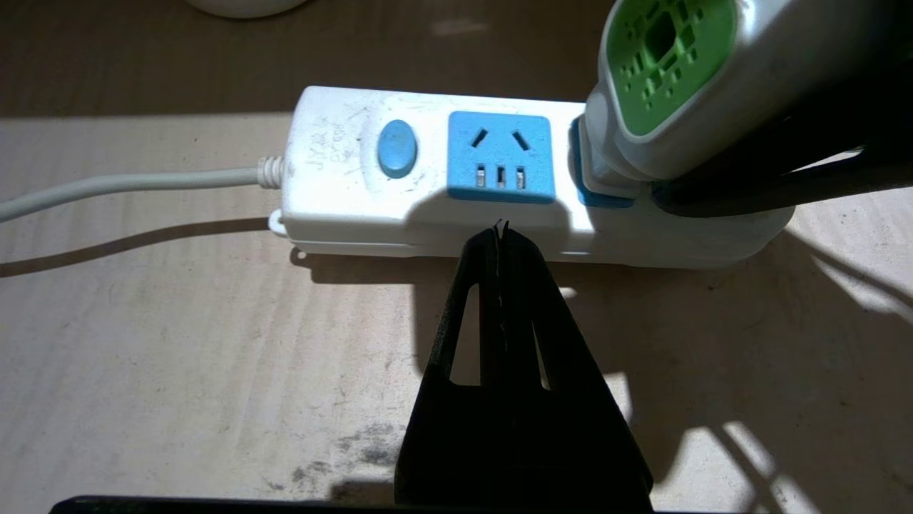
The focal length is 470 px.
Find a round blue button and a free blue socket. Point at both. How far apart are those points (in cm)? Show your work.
Round blue button: pixel (397, 148), depth: about 13.4 cm
Free blue socket: pixel (500, 156), depth: about 13.3 cm
Offset in the image plane: about 3.0 cm
Depth offset = 13.4 - 13.3 = 0.1 cm
Distance = sqrt(offset in the image plane^2 + depth offset^2) = sqrt(3.0^2 + 0.1^2) = 3.0 cm
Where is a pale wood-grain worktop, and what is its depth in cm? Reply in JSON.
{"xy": [214, 357], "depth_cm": 16.7}
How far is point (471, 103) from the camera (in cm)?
14.2
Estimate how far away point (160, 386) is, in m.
0.162
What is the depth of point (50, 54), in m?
0.232
